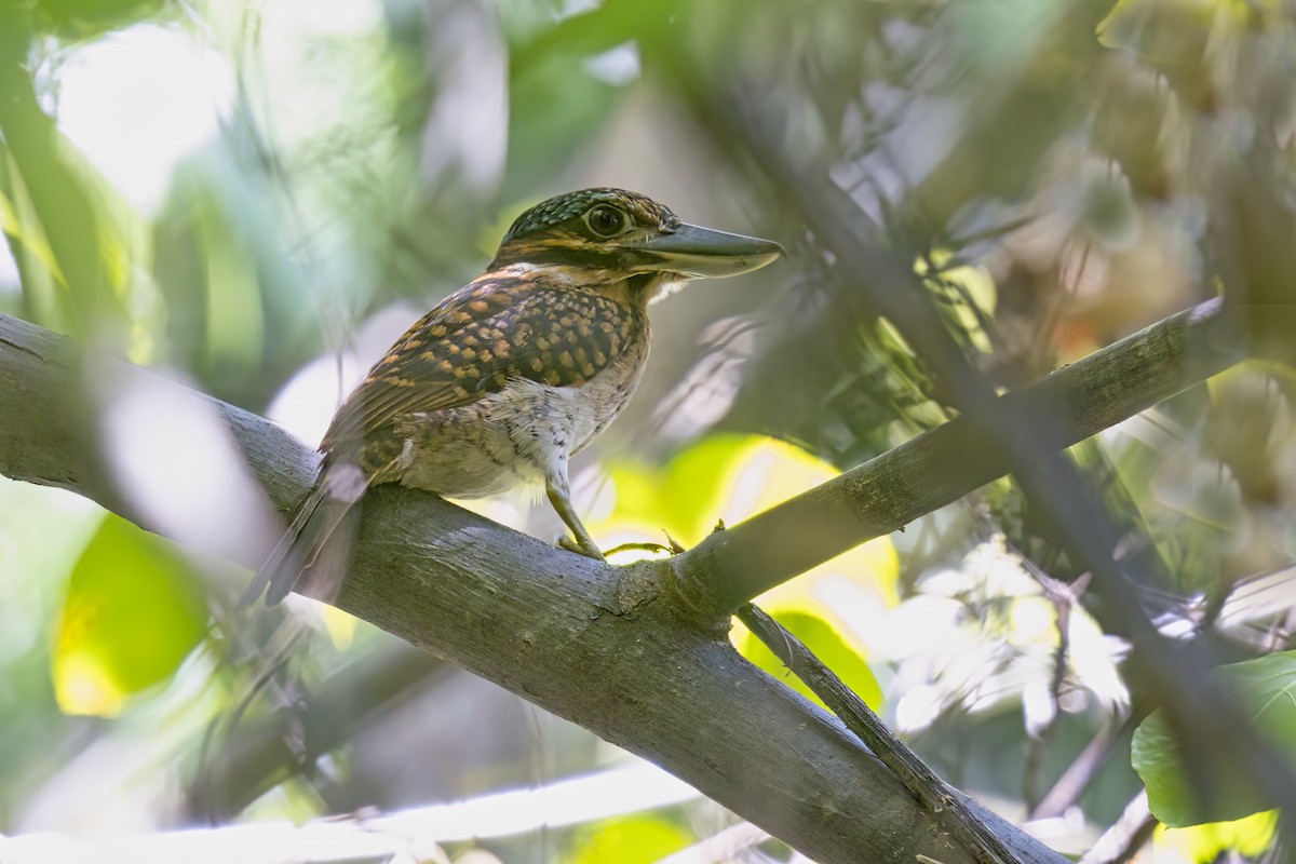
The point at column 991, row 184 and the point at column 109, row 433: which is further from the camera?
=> The point at column 991, row 184.
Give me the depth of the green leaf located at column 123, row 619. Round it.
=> 71 cm.
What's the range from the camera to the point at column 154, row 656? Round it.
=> 71 cm.
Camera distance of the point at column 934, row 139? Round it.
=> 76 cm.
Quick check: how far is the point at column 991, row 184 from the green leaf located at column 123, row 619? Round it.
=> 40 cm.
